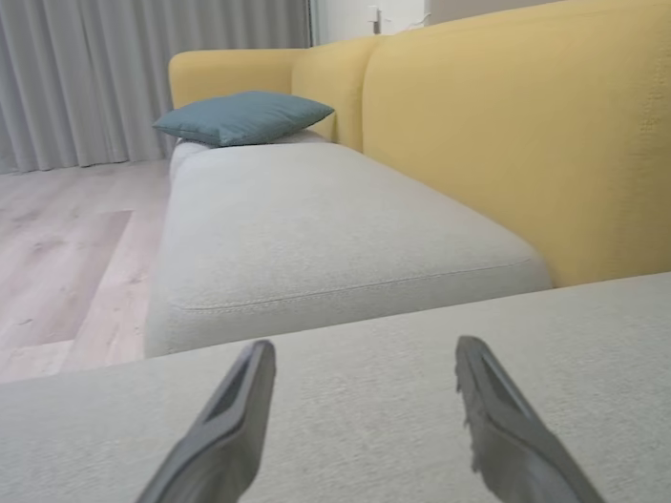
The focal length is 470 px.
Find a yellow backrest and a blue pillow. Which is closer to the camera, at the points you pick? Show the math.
Yellow backrest: pixel (594, 114), depth ≈ 61.1 cm
Blue pillow: pixel (241, 118), depth ≈ 152.0 cm
Comparison: 61.1 < 152.0
Answer: yellow backrest
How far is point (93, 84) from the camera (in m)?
3.029
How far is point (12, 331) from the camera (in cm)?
116.1
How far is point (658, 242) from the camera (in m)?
0.624
